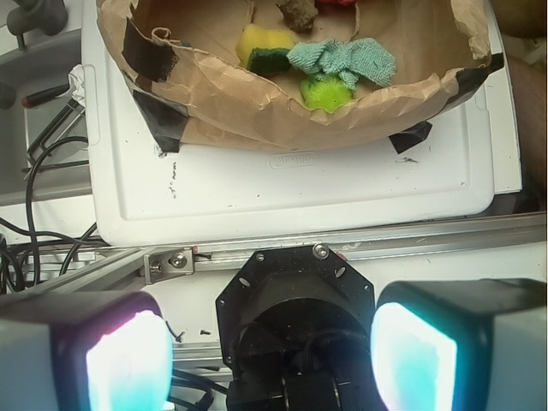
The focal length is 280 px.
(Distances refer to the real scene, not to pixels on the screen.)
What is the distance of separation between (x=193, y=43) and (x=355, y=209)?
0.775 feet

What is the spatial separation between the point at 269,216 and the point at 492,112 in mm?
259

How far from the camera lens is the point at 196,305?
32.2 cm

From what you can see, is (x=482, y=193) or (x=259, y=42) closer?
(x=259, y=42)

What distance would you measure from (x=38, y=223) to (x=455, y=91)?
1.408 ft

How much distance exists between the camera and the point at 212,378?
32.7cm

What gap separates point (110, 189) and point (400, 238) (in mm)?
308

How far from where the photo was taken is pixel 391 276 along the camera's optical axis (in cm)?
29.5

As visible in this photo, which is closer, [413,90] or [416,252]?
[413,90]

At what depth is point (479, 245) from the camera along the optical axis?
11.15 inches

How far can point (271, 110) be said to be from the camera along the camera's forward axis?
159 millimetres

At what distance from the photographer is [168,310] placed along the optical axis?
0.324 metres

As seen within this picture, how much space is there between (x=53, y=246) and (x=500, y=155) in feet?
1.654

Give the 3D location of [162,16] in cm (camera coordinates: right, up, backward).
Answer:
(-10.1, 19.8, -27.8)

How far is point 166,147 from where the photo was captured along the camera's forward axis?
28.9cm

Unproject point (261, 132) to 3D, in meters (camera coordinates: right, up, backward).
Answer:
(0.000, 0.050, -0.184)

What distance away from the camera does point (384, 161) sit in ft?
0.941

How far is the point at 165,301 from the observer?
12.75 inches

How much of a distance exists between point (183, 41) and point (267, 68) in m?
0.097

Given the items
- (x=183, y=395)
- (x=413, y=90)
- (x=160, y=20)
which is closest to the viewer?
(x=413, y=90)

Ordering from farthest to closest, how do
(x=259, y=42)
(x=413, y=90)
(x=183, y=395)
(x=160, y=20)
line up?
(x=183, y=395) > (x=160, y=20) > (x=259, y=42) > (x=413, y=90)

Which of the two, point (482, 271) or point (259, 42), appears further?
point (482, 271)

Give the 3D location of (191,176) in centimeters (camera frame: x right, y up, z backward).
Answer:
(-7.3, 3.4, -29.6)
